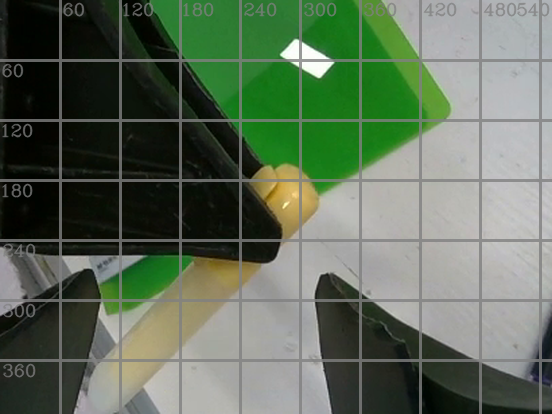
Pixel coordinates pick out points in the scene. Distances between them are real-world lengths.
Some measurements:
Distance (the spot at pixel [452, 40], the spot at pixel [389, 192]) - 8.6 centimetres
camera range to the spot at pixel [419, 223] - 27.9 centimetres
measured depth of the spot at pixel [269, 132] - 32.5 centimetres
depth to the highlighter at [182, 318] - 17.7 centimetres
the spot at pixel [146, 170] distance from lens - 13.6 centimetres
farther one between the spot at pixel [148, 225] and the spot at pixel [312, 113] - the spot at pixel [312, 113]
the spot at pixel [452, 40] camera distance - 28.7 centimetres
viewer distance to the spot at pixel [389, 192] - 28.8 centimetres
